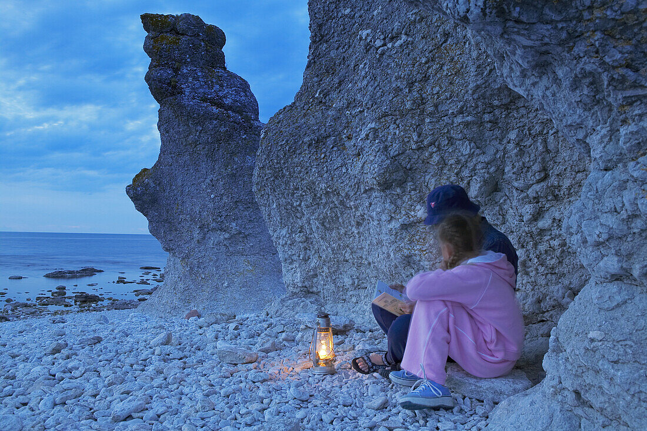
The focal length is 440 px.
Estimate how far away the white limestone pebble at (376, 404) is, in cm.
298.8
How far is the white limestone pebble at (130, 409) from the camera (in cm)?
304.3
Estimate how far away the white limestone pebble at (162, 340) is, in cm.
473.8
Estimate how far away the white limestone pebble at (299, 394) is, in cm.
319.1
